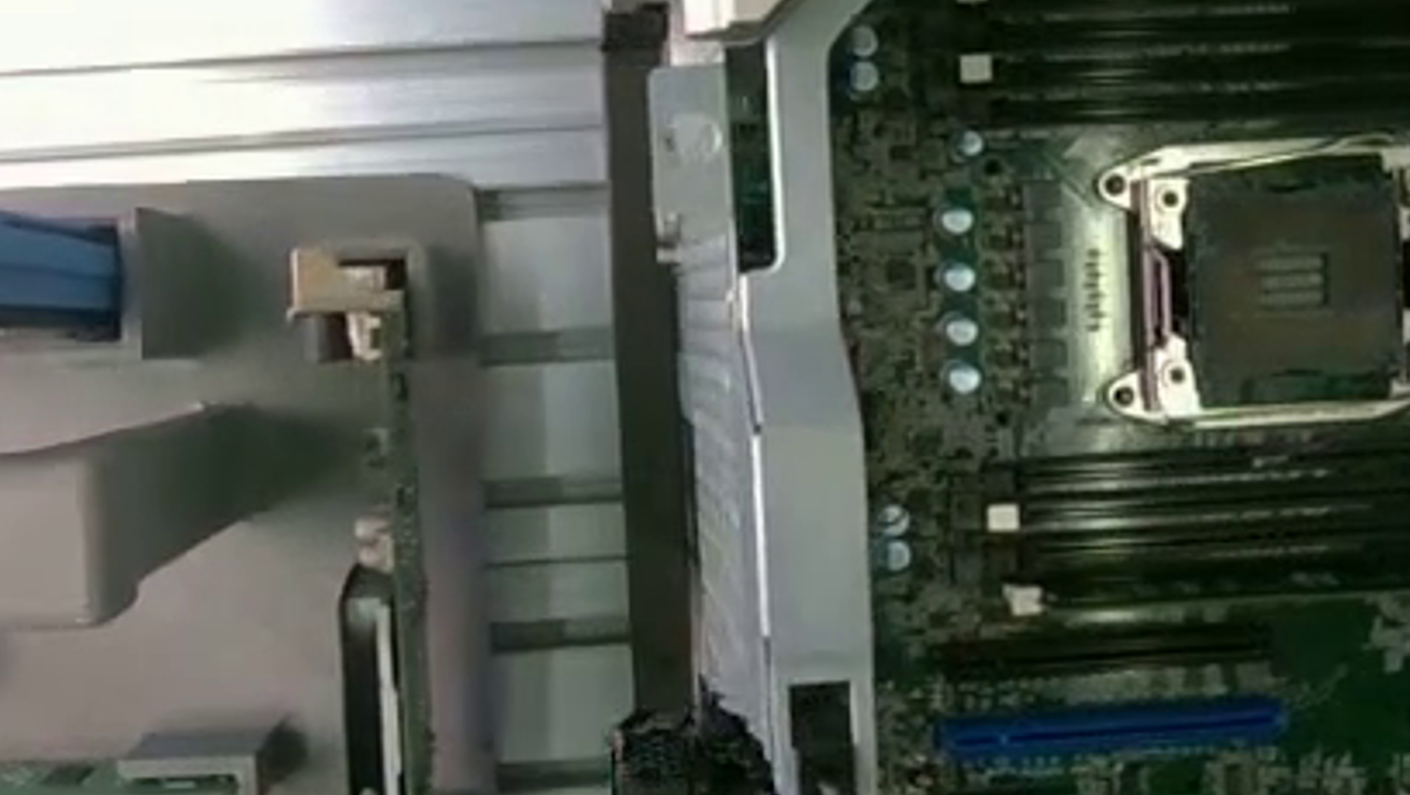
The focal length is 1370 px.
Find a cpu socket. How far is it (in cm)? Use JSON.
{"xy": [1287, 257], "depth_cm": 35.8}
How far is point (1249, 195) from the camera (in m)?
0.357
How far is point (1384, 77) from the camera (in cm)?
35.6
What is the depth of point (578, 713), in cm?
37.7
